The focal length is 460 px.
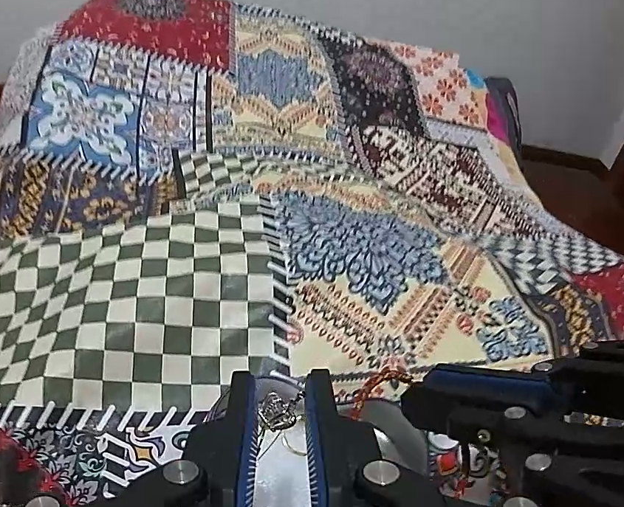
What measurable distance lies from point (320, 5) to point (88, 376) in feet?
4.409

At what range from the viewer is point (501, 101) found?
4.628ft

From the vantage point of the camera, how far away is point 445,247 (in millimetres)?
309

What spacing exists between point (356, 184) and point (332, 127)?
18.4 centimetres

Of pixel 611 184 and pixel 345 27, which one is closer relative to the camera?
pixel 345 27

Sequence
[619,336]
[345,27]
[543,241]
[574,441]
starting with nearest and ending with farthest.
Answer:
[574,441] → [619,336] → [543,241] → [345,27]

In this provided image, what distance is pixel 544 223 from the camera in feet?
1.732

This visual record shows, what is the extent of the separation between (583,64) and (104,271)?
1978 mm

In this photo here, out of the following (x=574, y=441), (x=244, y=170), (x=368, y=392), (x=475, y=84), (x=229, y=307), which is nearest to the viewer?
(x=574, y=441)

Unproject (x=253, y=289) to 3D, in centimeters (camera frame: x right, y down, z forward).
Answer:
(-3.1, 1.9, 23.8)

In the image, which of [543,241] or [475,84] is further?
[475,84]

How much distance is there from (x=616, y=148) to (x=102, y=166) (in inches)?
88.53

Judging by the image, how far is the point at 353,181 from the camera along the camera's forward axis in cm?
41.0

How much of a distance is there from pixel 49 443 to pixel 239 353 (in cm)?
10.6

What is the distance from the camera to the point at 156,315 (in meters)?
0.211

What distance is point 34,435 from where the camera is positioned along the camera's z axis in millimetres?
162

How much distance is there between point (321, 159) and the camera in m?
0.503

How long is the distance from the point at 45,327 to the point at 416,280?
8.31 inches

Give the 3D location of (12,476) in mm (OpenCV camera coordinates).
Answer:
(-131, 98, 150)

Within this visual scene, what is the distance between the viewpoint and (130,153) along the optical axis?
43.0cm

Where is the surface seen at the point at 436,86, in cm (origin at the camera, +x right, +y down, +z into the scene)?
(19.9, -26.6, 67.1)

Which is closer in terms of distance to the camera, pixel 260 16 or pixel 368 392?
pixel 368 392

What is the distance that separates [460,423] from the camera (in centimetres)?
13.6
